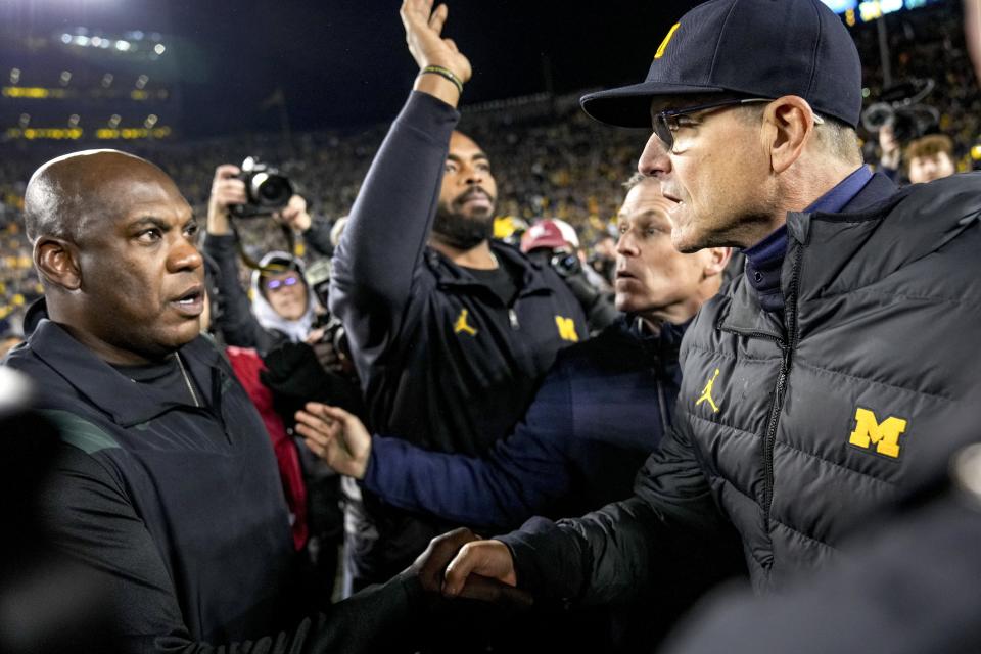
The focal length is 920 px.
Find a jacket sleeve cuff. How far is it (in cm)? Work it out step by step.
Pixel: (536, 557)
Edges: (528, 520), (546, 596)
Apparent size = √((546 - 528)² + (596 - 520)²) = 78 px
True size ≈ 9.0 cm
Distance = focal length × true size / apparent size = 920 × 9.0 / 78 = 106.2 cm
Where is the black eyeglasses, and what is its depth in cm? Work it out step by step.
Pixel: (672, 117)
Edges: (654, 125), (820, 117)
Apparent size = √((820 - 654)² + (125 - 117)²) = 166 px
True size ≈ 17.7 cm
Distance = focal length × true size / apparent size = 920 × 17.7 / 166 = 98.1 cm
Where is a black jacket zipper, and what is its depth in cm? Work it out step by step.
Pixel: (780, 386)
Edges: (767, 531), (798, 247)
Apparent size = √((798 - 767)² + (531 - 247)²) = 286 px
True size ≈ 27.5 cm
Distance = focal length × true size / apparent size = 920 × 27.5 / 286 = 88.5 cm
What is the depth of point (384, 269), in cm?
120.2
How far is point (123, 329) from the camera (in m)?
1.054
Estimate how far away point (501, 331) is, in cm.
138.2
